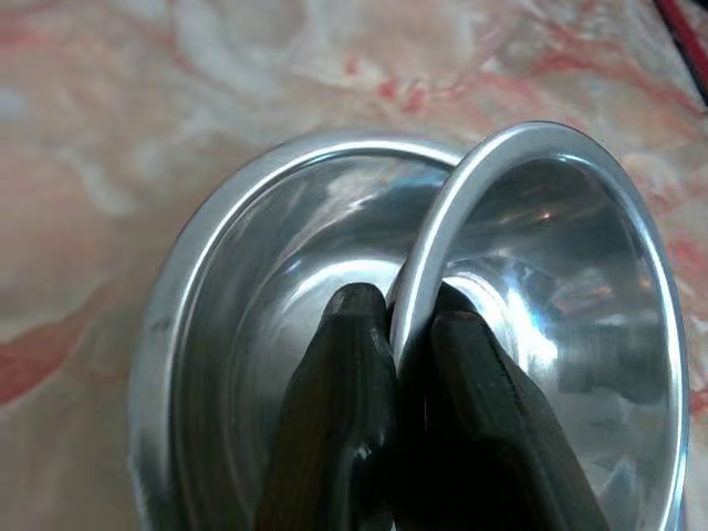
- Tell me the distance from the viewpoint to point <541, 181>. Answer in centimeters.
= 12
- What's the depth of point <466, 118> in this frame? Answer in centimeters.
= 26
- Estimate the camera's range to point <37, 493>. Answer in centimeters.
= 11
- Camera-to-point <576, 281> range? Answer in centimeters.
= 15
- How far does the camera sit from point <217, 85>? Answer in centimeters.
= 19
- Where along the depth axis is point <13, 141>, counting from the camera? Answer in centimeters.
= 14
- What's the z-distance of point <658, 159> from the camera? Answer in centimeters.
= 36
